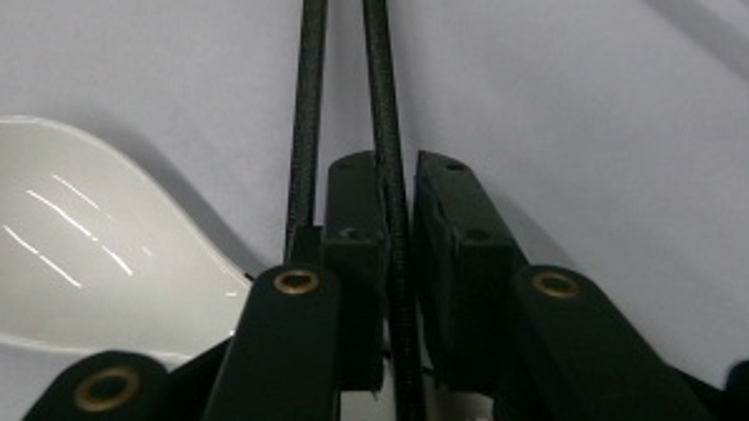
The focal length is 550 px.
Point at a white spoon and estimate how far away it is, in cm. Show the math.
Position in the image: (51, 251)
Edges: (41, 348), (93, 139)
Size in the image = sqrt((93 - 41)**2 + (348 - 139)**2) = 215 px
Real size ~ 4.1 cm
Depth = focal length * real size / size in the image = 550 * 4.1 / 215 = 10.5 cm
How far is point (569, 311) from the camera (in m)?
0.063
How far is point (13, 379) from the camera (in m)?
0.111
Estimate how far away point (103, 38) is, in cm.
13.6
